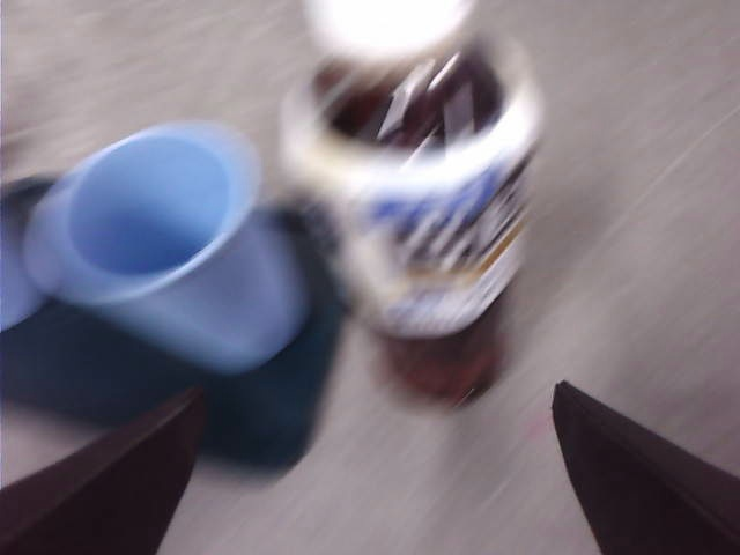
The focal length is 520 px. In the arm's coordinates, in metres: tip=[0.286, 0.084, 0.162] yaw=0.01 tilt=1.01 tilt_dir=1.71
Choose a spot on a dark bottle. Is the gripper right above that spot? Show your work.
Dark bottle: at (428, 221)
Spot straight below the gripper: (438, 520)
Error right in the picture ≈ 0.014 m
Error up in the picture ≈ 0.034 m
Picture right, in the arm's axes = (cos(yaw), sin(yaw)) = (cos(0.01), sin(0.01)) = (1.000, 0.010)
Picture up, in the arm's axes = (-sin(yaw), cos(yaw)) = (-0.010, 1.000)
Move = error right × picture right + error up × picture up = 0.014 × (1.000, 0.010) + 0.034 × (-0.010, 1.000) = (0.014, 0.034) m
New position = tip + move = (0.286, 0.084) + (0.014, 0.034) = (0.300, 0.118) m
Length of the move = √(0.014² + 0.034²) = 0.037 m
Lined up (within 0.02 m)? 0.037 ≥ 0.02, so no
